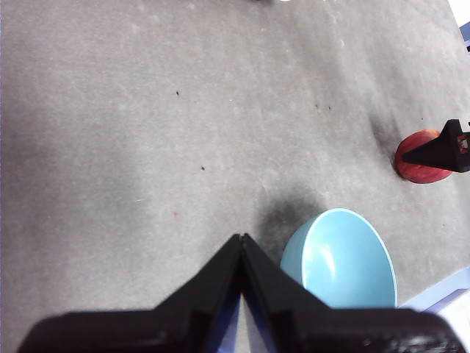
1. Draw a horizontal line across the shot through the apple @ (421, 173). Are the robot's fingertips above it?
no
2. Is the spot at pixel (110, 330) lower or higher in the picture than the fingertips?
lower
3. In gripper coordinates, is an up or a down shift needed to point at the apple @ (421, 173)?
down
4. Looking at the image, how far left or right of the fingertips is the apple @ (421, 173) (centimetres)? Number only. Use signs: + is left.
-24.6
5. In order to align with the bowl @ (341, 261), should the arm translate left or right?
right
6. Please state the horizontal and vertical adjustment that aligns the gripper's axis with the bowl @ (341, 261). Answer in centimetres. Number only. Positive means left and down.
(-10.4, 13.3)
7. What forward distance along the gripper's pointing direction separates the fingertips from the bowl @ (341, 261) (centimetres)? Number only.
19.0
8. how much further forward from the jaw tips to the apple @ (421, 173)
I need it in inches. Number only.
12.8
